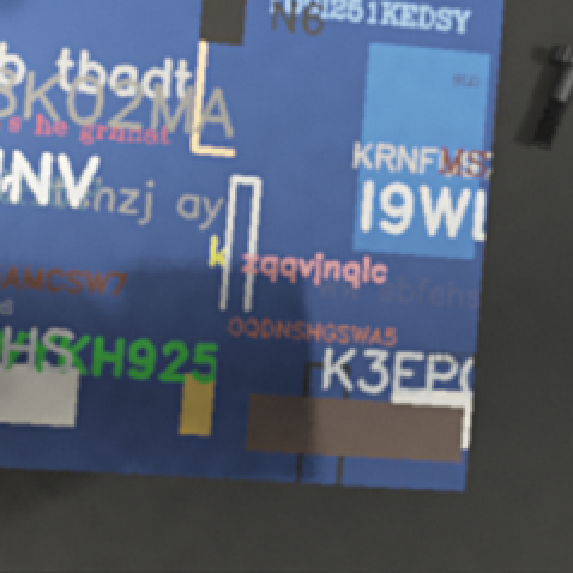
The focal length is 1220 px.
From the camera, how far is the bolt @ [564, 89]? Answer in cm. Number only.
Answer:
22.7
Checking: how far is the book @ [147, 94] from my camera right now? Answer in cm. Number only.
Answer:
21.2
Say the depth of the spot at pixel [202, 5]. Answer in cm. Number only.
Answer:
21.1
